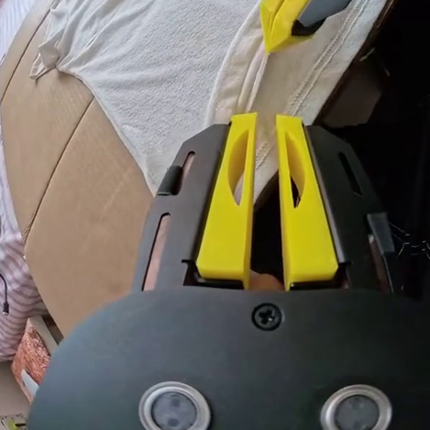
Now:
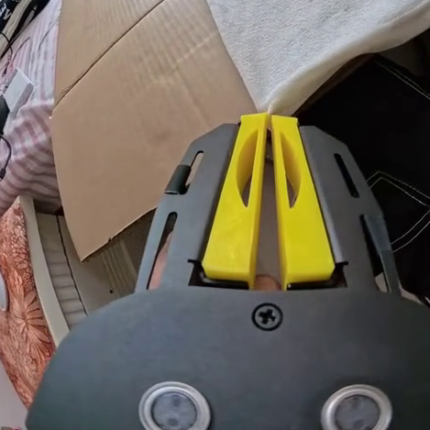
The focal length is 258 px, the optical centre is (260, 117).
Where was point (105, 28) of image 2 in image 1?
[39, 160]
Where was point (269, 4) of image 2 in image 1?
[167, 131]
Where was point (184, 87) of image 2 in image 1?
[118, 238]
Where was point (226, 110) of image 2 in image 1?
hidden
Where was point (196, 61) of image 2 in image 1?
[120, 208]
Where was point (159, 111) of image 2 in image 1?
[107, 262]
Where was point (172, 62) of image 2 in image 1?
[101, 209]
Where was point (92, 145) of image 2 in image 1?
[66, 290]
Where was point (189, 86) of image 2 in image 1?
[122, 237]
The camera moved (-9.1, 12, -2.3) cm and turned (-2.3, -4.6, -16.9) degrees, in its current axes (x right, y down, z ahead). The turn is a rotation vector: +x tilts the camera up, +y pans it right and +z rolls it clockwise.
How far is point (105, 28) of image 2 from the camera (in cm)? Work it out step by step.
Match in image 1: (39, 160)
Lens distortion: too large to triangulate
Depth ≈ 44.2 cm
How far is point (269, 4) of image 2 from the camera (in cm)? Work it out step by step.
Match in image 1: (167, 131)
Lens distortion: too large to triangulate
Depth ≈ 30.9 cm
